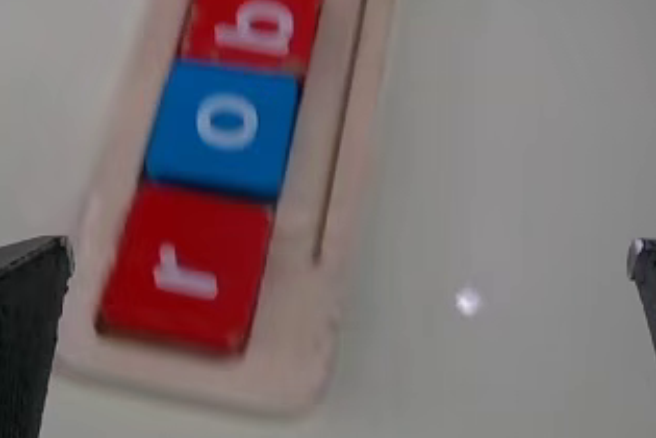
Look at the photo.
Input: 2 cm: is the small blue letter block @ (223, 126) wider than that?
Output: Yes.
Input: Depth estimate for the small blue letter block @ (223, 126), please. [cm] Number only.
Output: 18.9
